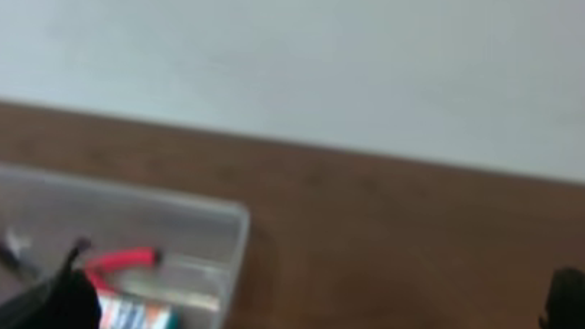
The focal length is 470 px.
point (396, 303) depth (from camera) (inches): 22.1
point (384, 228) → point (77, 146) length (inches): 19.0
point (77, 146) range from camera (inches): 29.0
camera depth of point (178, 178) (inches): 27.7
camera-to-point (370, 74) distance (inches): 27.3
point (384, 228) depth estimate (inches): 25.9
point (178, 178) to point (279, 228) straight line (inches): 6.9
